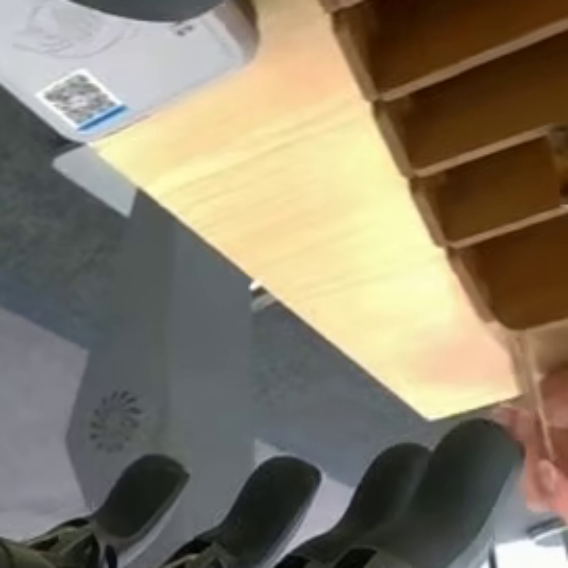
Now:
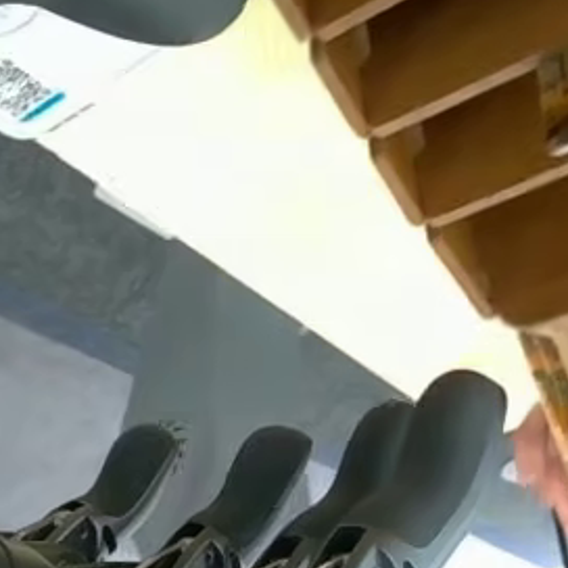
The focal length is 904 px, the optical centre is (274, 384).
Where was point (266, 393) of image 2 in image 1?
[218, 368]
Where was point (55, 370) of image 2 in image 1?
[1, 337]
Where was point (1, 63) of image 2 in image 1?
[76, 79]
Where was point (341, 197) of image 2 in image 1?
[340, 201]
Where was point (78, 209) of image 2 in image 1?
[35, 179]
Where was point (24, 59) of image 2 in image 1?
[94, 75]
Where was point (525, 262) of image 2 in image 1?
[519, 278]
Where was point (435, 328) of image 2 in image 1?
[407, 319]
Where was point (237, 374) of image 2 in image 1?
[192, 349]
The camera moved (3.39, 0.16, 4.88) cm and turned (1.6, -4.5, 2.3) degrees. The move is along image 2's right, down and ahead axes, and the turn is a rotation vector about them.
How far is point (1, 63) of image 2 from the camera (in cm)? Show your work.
In image 1: (76, 79)
Lens distortion: small
Without the rotation = (76, 79) rotated by (-1.6, 4.5, -2.3) degrees = (139, 118)
Shift in x = 139 - 1 = 138 px
Pixels from centre = 139 - 274 = -135 px
Depth = (focal length × move right - pixels from centre × move ahead) / shift = (904 × 3.39 - (-135) × 4.88) / 138 = (3064.56 - (-658.8)) / 138 = 3723.36 / 138 = 27.0 cm
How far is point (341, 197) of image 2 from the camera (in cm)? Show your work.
In image 1: (340, 201)
Lens distortion: small
Without the rotation = (340, 201) rotated by (-1.6, 4.5, -2.3) degrees = (404, 222)
Shift in x = 404 - 341 = 63 px
Pixels from centre = 404 - 274 = 130 px
Depth = (focal length × move right - pixels from centre × move ahead) / shift = (904 × 3.39 - 130 × 4.88) / 63 = (3064.56 - 634.4) / 63 = 2430.16 / 63 = 38.6 cm
